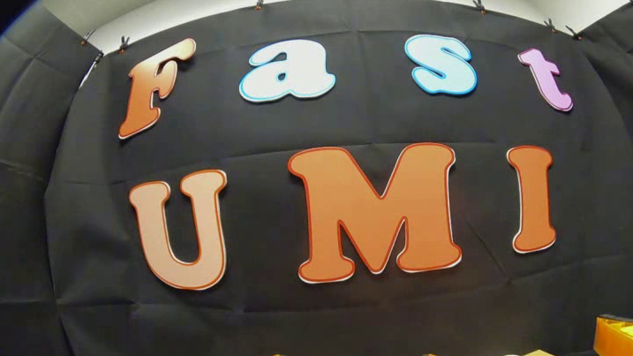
Tell me how far into the scene pixel <504, 171> sits, measured from the camera. Use m. Round it.
Answer:
Depth: 0.59 metres.
whats closer to the camera pixel <173, 105> or pixel <410, 264>
Answer:
Should be pixel <410, 264>.
Need the closer of pixel <142, 85> and pixel <473, 284> to the camera.
Answer:
Pixel <473, 284>.
